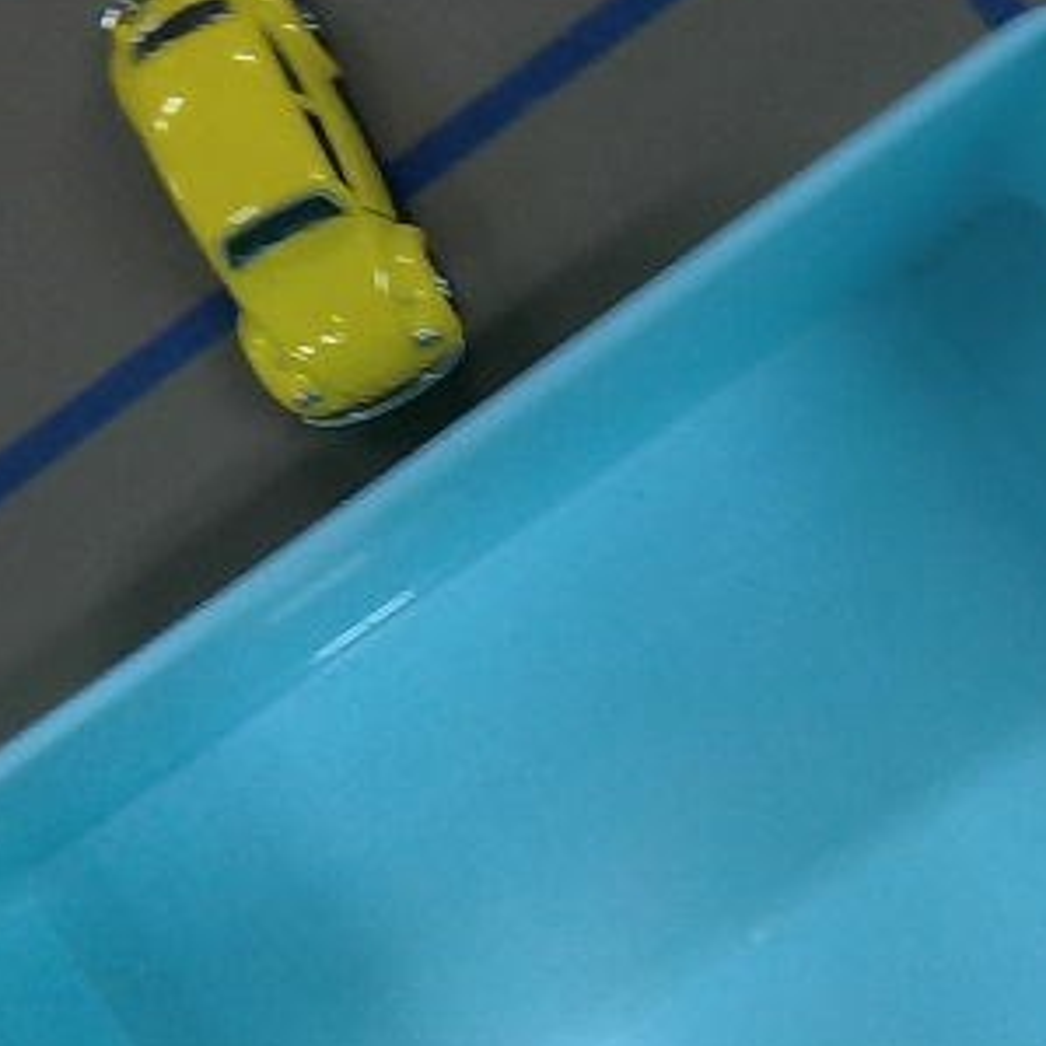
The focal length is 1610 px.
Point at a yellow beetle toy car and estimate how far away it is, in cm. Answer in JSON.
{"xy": [222, 71], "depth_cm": 35.8}
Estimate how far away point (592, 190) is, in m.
0.39
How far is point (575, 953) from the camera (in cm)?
39.4
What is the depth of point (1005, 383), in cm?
38.0
